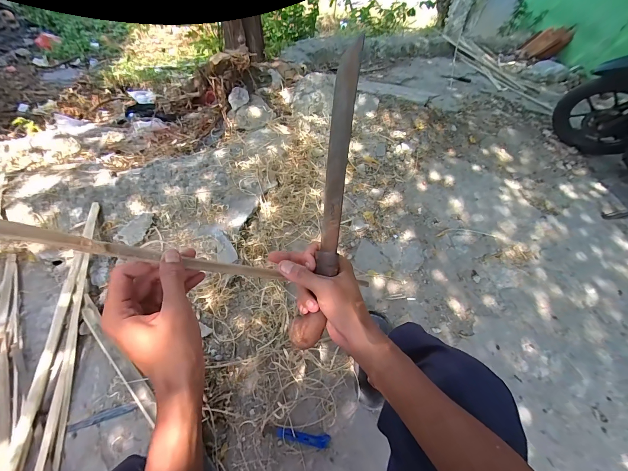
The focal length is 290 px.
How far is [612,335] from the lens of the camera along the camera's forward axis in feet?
3.39

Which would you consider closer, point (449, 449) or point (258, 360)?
point (449, 449)

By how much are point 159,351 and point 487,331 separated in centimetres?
111.6

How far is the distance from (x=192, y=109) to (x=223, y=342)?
5.058 ft

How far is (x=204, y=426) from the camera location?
0.75 m

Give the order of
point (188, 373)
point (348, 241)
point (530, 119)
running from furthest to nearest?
point (530, 119) → point (348, 241) → point (188, 373)

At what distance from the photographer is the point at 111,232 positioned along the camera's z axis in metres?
1.06

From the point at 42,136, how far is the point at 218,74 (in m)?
1.14

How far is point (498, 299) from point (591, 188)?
1.13m

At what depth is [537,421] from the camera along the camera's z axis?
0.86 metres

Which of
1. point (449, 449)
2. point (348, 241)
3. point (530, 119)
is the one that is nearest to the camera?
point (449, 449)

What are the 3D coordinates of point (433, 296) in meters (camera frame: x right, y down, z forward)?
(0.460, 0.236, 1.094)

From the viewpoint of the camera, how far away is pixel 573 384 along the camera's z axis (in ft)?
3.05

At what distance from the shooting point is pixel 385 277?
1.11 m

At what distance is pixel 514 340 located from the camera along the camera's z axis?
100.9 cm

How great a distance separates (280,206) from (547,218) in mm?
1317

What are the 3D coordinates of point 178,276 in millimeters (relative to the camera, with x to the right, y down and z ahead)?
(-134, 40, 283)

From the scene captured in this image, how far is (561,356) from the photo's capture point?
98.5cm

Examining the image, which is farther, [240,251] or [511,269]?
[511,269]

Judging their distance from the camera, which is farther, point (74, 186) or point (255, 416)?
point (74, 186)

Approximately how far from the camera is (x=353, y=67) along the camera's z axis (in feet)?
1.15

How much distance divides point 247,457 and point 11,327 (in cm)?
85.0

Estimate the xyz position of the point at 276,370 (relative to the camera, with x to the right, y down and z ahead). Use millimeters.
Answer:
(-113, 403, 853)
